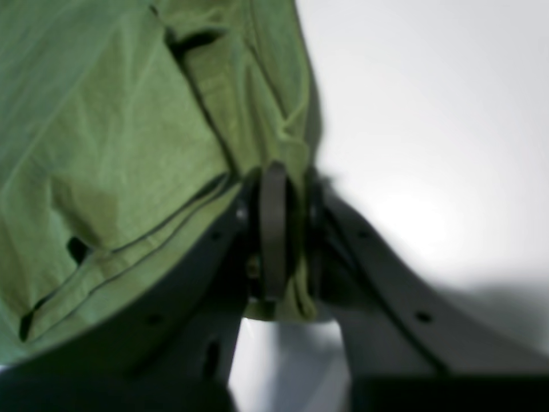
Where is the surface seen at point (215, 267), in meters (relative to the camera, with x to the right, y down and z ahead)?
(-0.014, 0.014, 0.074)

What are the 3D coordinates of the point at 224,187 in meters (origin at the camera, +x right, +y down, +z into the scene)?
(-0.022, -0.008, 0.139)

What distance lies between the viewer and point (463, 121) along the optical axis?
0.110m

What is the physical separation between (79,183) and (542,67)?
0.697 feet

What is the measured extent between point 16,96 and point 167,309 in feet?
0.998

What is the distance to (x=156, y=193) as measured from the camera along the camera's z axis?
0.491 feet

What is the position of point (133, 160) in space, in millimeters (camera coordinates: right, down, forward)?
(-69, -22, 159)

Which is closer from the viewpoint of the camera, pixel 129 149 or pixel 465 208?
pixel 465 208

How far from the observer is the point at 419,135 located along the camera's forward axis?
0.116 metres

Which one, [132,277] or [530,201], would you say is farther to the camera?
[132,277]

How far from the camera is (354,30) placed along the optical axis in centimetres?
13.5

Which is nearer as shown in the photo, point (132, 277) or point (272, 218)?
point (272, 218)

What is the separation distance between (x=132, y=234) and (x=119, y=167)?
0.118ft

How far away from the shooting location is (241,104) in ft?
0.457

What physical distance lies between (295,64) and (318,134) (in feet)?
0.106

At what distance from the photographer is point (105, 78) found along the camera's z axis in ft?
0.567

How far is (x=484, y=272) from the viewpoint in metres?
0.100

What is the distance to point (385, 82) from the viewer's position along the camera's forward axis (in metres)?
0.125

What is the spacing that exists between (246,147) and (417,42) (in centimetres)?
8.1

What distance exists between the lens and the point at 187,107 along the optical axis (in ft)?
0.486

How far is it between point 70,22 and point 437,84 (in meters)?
0.272
